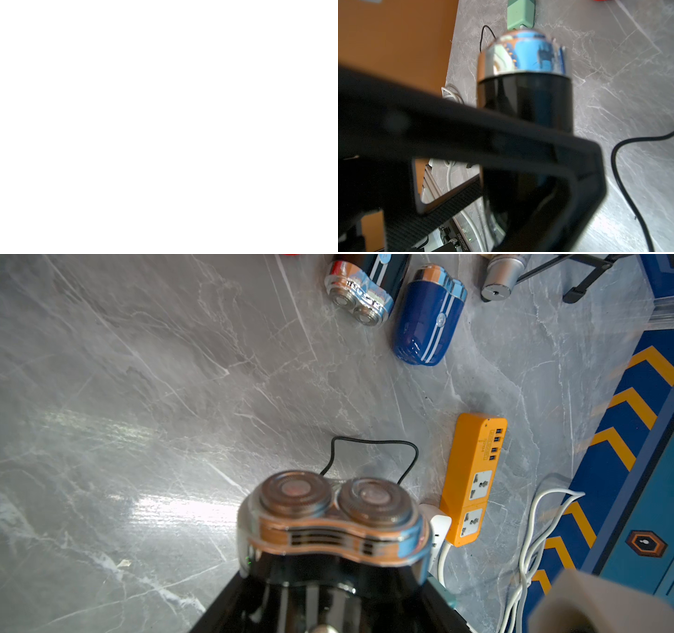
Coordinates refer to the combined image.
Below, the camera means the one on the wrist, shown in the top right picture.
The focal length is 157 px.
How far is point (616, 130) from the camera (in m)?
0.160
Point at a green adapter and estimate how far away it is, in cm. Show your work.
Pixel: (520, 11)
Endpoints: (507, 8), (535, 9)
Span in pixels = √((535 - 507)² + (9 - 8)²) = 28 px
Real span ≈ 4.5 cm
Depth = focal length × real span / span in pixels = 157 × 4.5 / 28 = 25.2 cm
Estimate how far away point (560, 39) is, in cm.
21.3
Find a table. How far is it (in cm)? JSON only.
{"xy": [621, 163], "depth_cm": 15.5}
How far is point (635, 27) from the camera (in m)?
0.154
